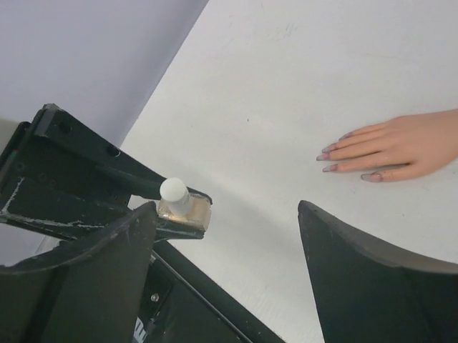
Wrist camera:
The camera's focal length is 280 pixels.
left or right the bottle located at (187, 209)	left
